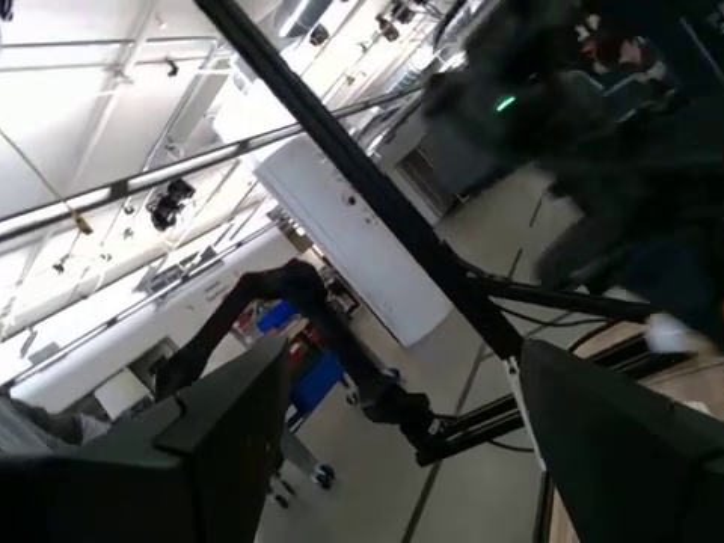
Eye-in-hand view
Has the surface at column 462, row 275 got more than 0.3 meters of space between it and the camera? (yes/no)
yes
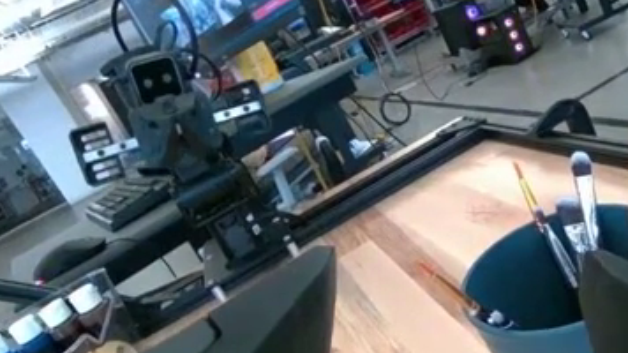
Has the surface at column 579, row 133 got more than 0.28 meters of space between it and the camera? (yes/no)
yes
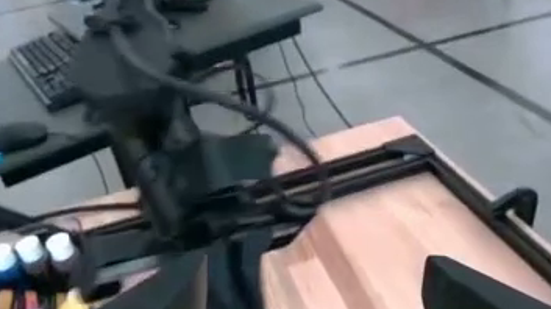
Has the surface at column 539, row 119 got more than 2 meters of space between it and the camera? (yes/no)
yes
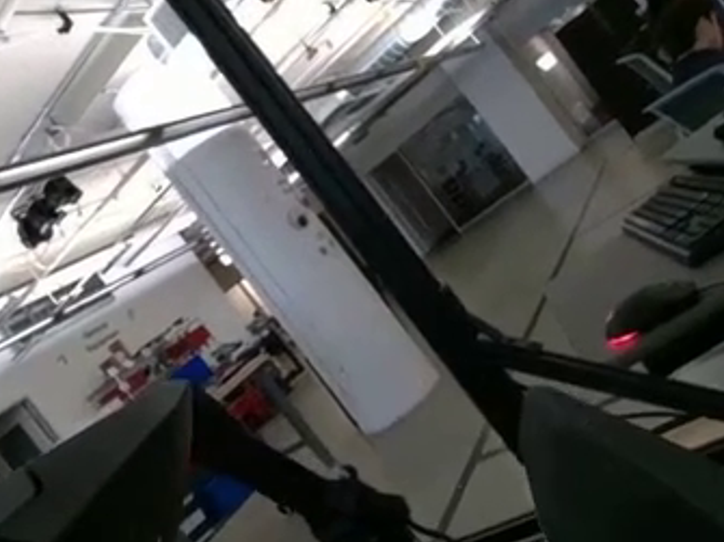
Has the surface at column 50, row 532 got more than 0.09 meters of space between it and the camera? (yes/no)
no
